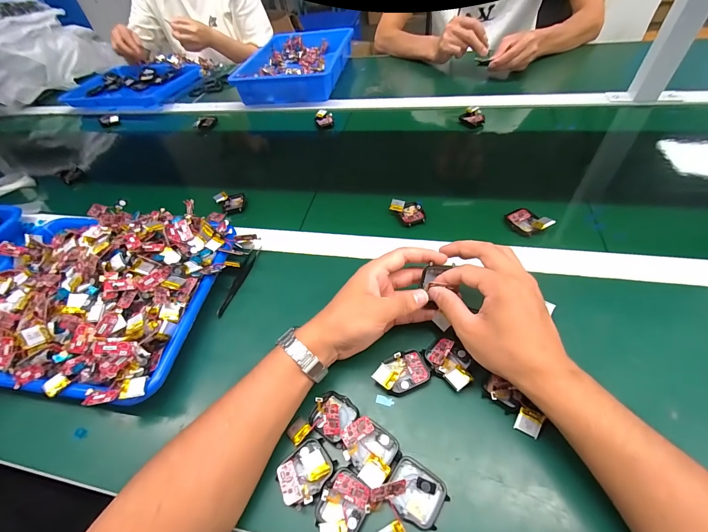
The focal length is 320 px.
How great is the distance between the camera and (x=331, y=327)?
0.287 meters

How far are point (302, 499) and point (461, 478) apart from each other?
132mm

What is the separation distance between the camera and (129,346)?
31.6 cm

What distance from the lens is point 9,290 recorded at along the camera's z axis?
1.242 ft

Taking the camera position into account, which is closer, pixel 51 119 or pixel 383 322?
pixel 383 322

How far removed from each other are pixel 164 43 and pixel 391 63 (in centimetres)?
78.0

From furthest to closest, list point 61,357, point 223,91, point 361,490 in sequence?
point 223,91 → point 61,357 → point 361,490

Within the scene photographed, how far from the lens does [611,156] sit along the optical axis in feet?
2.196

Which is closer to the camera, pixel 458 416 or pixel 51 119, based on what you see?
pixel 458 416

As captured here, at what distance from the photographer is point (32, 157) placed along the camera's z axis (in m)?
1.061

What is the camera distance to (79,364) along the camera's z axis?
0.320 meters

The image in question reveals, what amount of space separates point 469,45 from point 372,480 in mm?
827

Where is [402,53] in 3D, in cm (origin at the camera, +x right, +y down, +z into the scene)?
(12.6, -55.4, 82.7)

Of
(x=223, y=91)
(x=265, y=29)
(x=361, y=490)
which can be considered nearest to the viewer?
(x=361, y=490)

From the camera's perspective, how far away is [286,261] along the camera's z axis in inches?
17.60

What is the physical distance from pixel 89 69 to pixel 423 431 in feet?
4.506

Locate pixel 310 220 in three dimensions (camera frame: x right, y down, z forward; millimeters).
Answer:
(-158, -164, 1139)

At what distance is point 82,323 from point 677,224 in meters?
0.849

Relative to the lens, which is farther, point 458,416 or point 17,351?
point 17,351

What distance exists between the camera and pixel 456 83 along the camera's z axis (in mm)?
785

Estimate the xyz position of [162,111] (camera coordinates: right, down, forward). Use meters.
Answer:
(-0.495, -0.400, 0.820)

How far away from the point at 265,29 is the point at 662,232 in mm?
1161

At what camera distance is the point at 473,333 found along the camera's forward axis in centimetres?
27.0
